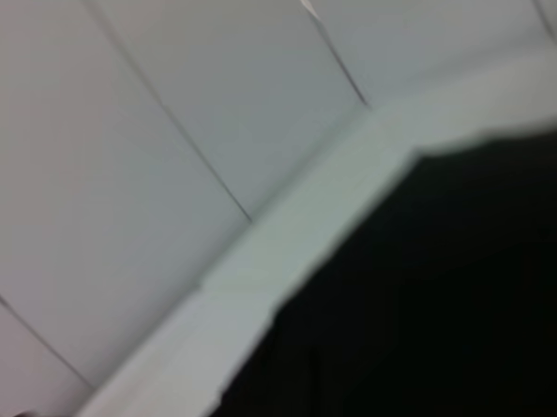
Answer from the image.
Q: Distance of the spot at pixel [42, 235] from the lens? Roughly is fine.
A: Somewhere near 0.88 metres.
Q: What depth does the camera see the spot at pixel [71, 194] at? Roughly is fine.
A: Around 0.90 metres.
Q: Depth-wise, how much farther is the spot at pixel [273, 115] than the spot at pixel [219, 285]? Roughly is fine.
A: Estimated 0.24 metres.
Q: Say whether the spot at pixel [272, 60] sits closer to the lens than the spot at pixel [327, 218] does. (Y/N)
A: N
